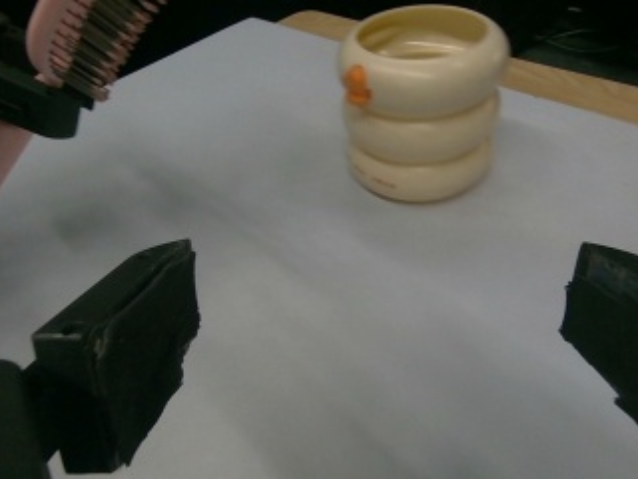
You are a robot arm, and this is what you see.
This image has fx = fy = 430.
Q: Along the viewing direction, how far away is point (547, 196) in millimeters? Just the number.
A: 282
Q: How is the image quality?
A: Dim and slightly blurry.
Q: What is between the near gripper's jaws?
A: Nothing is between the near gripper's jaws; they are open and empty.
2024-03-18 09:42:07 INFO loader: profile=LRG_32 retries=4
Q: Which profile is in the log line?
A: The profile in the log line is LRG_32.
Q: Compute the norm of the vector from the cup at (423, 98) to the brush at (64, 38). Measure in millimeters. Just the number.
A: 167
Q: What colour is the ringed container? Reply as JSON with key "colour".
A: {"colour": "cream"}
